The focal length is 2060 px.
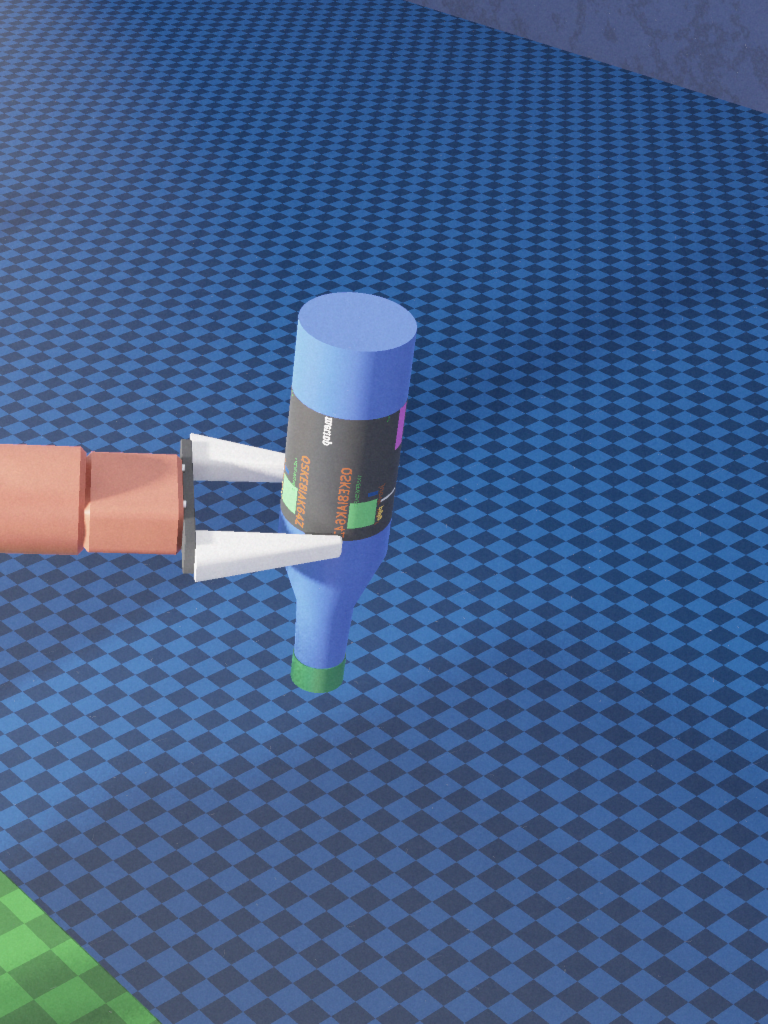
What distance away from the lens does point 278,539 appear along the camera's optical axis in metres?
1.06

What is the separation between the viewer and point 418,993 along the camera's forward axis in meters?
2.13

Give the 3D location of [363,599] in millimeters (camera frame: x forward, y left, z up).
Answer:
(2782, 28, -118)

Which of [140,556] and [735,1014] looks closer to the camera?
[735,1014]

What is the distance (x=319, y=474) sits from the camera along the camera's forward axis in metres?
1.05

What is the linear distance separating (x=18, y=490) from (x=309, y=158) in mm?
3271

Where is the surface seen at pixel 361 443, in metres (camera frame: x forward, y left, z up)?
(1.042, 0.011, 0.035)

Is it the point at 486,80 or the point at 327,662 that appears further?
the point at 486,80

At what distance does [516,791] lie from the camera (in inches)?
95.08

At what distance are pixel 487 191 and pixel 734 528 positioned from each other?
1346 mm

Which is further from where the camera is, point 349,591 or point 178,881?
point 178,881

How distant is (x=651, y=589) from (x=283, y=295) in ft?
3.70

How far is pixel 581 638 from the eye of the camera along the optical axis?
269.0 cm

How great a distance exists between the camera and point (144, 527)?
1059 mm

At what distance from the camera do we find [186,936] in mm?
2209

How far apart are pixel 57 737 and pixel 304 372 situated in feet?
5.16

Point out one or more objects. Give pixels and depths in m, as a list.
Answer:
- bottle (342, 463): 1.048 m

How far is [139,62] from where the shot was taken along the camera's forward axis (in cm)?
480.8
